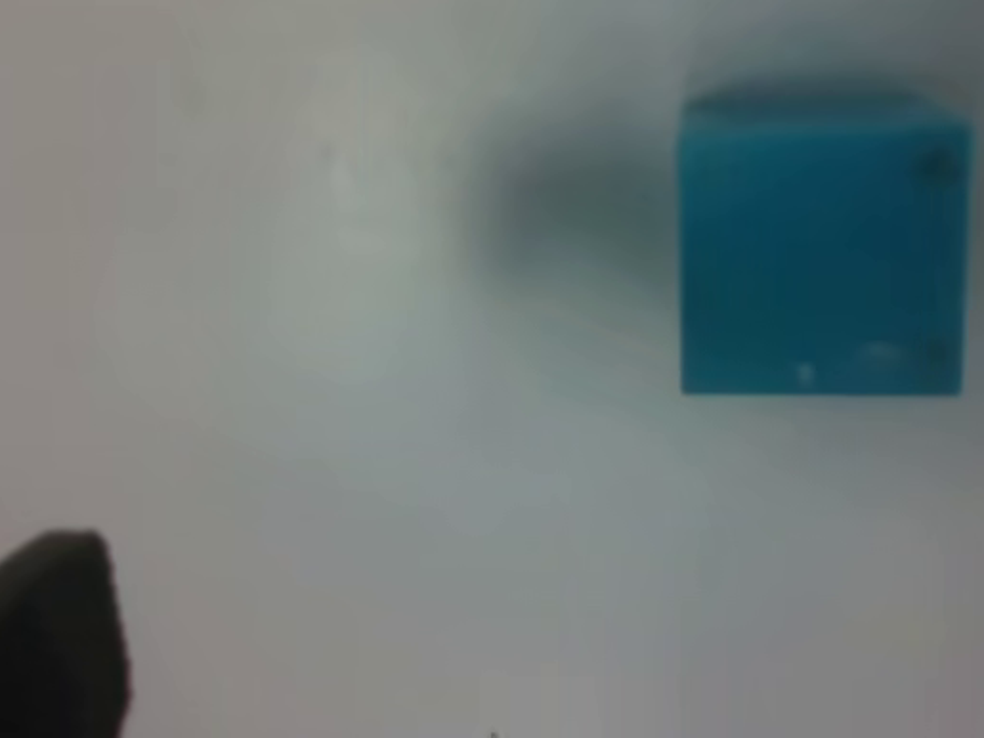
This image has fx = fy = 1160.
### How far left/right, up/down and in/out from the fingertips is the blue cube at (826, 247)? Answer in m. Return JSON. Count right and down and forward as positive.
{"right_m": 0.039, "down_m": -0.015, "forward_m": 0.053}

